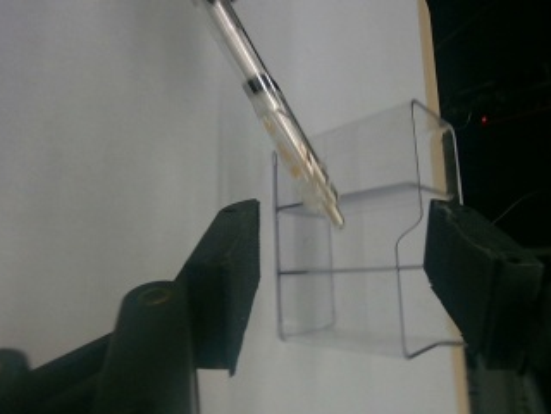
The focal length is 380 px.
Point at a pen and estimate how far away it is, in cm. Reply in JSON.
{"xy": [305, 169], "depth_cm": 14.2}
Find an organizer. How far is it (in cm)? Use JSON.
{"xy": [359, 304], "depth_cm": 20.1}
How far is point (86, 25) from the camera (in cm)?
17.7
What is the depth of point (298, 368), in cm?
24.0
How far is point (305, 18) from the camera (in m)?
0.31
